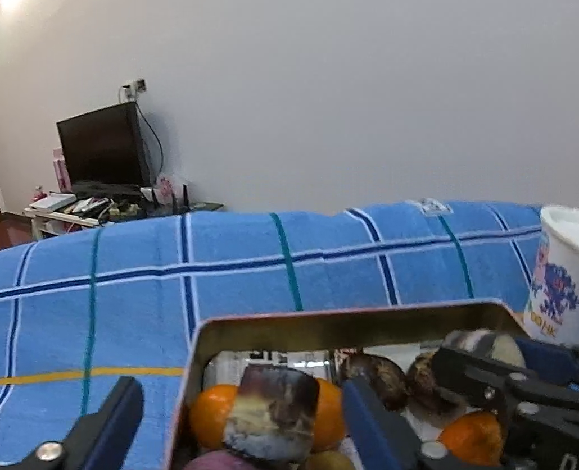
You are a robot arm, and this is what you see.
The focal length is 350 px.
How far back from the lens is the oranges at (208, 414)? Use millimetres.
Depth: 139 mm.
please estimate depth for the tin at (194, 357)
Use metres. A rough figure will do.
The camera is 0.16 m from the tin at (194, 357).
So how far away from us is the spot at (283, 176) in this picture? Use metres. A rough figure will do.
Roughly 1.39 m.
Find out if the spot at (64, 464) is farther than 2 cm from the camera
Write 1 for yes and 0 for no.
1
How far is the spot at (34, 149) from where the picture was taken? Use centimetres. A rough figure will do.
About 228 cm.
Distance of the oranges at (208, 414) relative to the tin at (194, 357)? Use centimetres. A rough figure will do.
Estimated: 3 cm.
